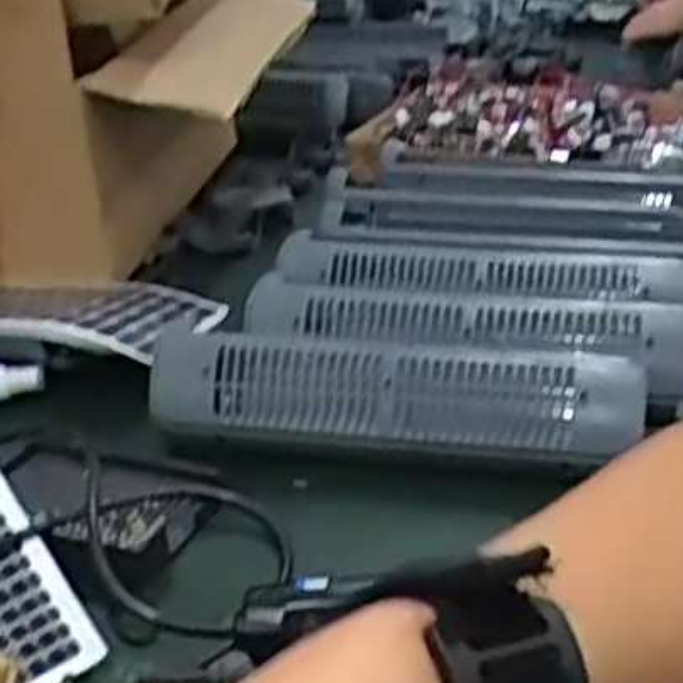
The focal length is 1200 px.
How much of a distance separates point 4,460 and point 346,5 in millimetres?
1126

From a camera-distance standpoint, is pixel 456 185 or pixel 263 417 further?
pixel 456 185

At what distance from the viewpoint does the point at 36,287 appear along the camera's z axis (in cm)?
98.7

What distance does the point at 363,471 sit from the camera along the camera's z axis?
0.74 m

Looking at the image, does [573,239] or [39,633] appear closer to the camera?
[39,633]

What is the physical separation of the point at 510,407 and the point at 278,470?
0.501 ft

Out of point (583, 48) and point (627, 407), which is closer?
point (627, 407)

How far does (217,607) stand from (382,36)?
3.838ft

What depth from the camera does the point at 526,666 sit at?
0.22 meters

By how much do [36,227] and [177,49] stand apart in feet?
0.97

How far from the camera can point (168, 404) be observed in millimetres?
752

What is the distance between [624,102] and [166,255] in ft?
1.82

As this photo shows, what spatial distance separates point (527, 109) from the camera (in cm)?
135.9

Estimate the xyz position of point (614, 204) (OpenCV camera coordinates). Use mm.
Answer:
(232, -117, 1018)

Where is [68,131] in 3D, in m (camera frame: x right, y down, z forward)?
(-0.209, -0.161, 0.940)

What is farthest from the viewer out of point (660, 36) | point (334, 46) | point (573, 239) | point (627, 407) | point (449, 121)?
point (660, 36)

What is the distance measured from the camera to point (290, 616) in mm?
565

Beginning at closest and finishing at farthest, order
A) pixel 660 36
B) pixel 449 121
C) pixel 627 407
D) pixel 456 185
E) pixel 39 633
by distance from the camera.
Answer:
pixel 39 633
pixel 627 407
pixel 456 185
pixel 449 121
pixel 660 36

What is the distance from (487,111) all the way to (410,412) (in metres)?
0.68

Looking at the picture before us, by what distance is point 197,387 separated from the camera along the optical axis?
74.6 cm

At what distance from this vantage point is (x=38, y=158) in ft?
3.10

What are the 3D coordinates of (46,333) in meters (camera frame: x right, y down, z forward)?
(-0.199, -0.005, 0.821)

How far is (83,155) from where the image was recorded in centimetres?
95.6
